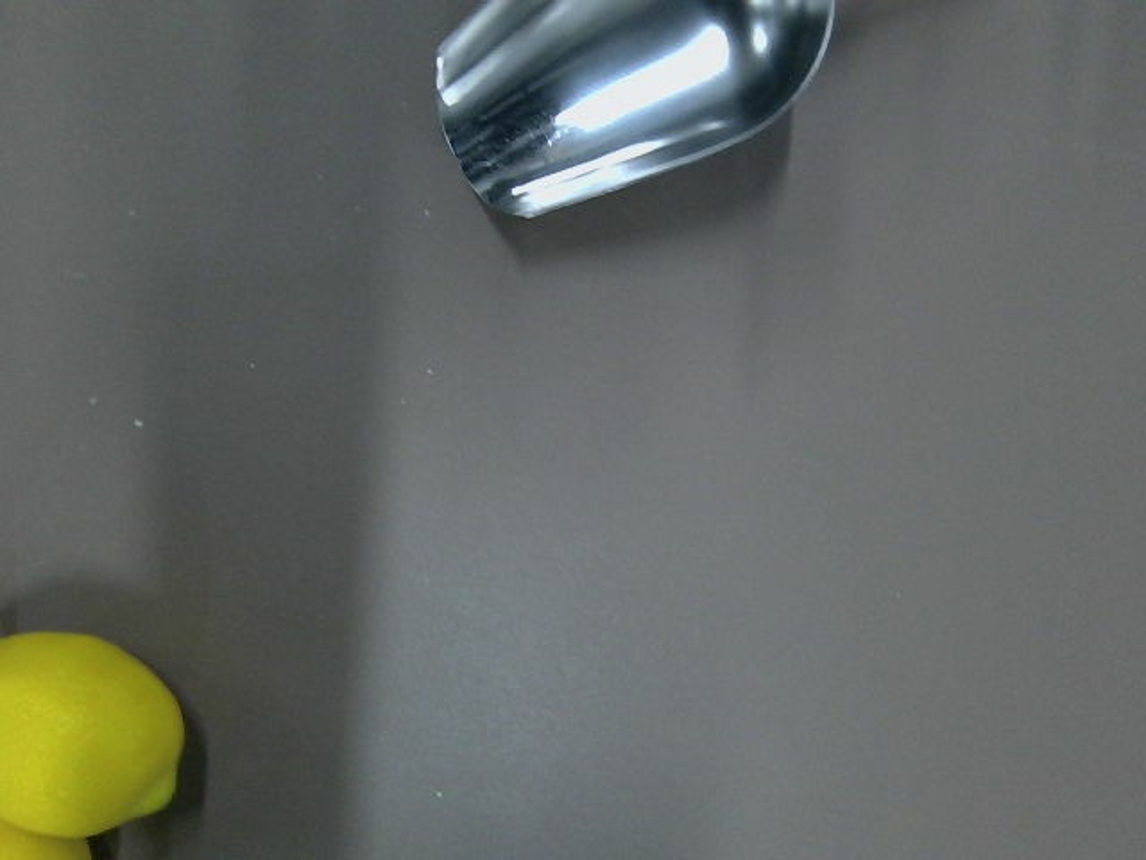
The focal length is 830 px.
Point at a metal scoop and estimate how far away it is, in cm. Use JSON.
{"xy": [570, 99], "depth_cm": 30.4}
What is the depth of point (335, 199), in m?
0.334
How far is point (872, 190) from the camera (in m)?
0.340
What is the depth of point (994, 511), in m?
0.353
